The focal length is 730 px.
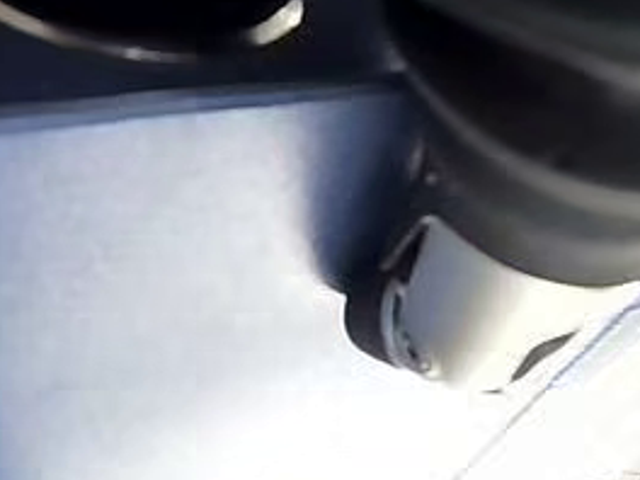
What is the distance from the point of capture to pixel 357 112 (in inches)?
3.18

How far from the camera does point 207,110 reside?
71 mm

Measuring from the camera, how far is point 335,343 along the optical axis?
11.7cm

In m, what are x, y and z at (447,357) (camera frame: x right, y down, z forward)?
(0.016, 0.015, 0.100)

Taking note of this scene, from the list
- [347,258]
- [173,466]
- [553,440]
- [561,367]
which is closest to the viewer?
[347,258]

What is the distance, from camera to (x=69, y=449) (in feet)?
0.34

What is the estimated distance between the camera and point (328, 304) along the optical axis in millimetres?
107

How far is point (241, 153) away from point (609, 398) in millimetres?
186

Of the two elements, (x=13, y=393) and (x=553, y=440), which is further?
(x=553, y=440)

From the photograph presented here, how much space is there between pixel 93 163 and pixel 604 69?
1.75 inches

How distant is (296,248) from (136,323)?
0.073 ft

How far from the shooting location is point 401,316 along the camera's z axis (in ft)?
0.33

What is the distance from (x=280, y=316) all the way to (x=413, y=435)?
0.249ft

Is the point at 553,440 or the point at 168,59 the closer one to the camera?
the point at 168,59

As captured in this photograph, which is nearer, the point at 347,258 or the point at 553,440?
the point at 347,258

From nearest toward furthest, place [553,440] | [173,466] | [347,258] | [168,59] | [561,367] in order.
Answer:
1. [168,59]
2. [347,258]
3. [173,466]
4. [561,367]
5. [553,440]

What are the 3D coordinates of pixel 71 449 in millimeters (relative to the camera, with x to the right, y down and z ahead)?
(-36, 30, 103)

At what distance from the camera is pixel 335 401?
13.5 centimetres

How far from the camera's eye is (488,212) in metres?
0.08

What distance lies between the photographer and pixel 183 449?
120 mm

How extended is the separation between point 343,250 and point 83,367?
0.04m

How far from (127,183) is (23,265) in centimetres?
1.4

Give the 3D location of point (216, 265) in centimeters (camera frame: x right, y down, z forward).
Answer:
(-1.3, 0.3, 8.9)
